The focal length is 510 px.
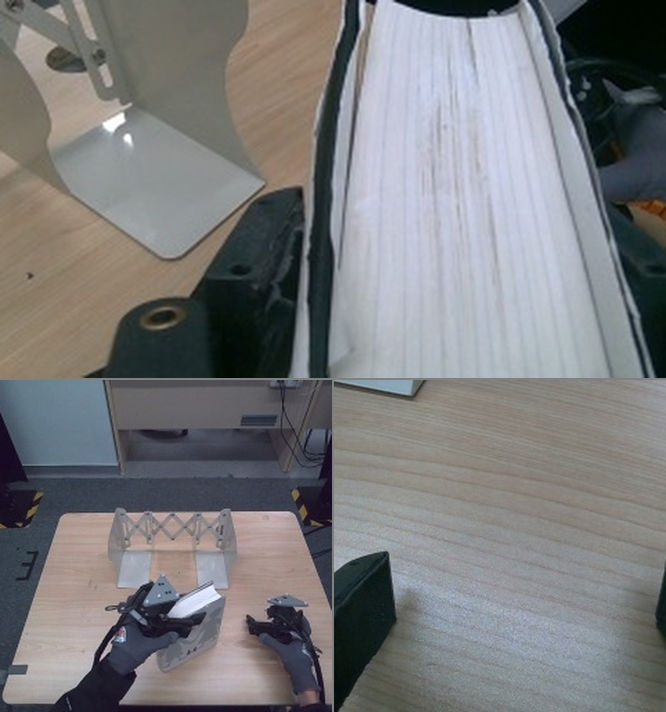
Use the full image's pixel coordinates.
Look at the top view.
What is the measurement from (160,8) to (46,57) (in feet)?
0.622

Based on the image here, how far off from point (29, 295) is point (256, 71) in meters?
0.243

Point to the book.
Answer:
(458,268)

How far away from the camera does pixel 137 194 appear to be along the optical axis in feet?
1.114

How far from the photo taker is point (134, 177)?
1.144 feet

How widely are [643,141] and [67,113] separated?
0.390 meters

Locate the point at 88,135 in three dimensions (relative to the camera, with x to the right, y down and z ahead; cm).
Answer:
(-17.4, -3.8, 37.4)

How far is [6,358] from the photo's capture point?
0.869 ft

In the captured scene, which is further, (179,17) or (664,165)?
(179,17)

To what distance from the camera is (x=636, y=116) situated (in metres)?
0.280

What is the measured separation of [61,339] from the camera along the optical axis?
0.273 metres

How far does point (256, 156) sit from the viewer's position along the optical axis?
1.232 ft

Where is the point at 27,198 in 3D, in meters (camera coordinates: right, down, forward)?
(-0.194, 0.006, 0.334)

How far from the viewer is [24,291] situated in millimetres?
290

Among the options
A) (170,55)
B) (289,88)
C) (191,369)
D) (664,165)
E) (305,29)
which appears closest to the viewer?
(191,369)

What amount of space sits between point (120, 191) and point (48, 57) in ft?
0.567

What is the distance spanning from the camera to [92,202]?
33.2cm

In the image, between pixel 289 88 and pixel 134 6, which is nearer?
pixel 134 6
